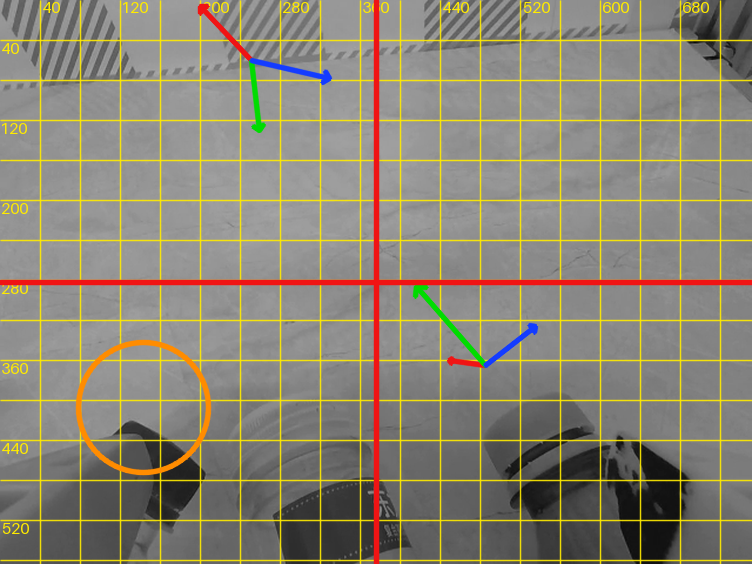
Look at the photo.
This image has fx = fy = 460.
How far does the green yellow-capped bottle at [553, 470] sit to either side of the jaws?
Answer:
right by 4.8 cm
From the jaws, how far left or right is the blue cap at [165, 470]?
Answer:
left by 5.9 cm
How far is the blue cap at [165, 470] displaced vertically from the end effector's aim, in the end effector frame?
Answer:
down by 3.1 cm
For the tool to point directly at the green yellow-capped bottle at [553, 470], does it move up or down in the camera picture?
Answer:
down
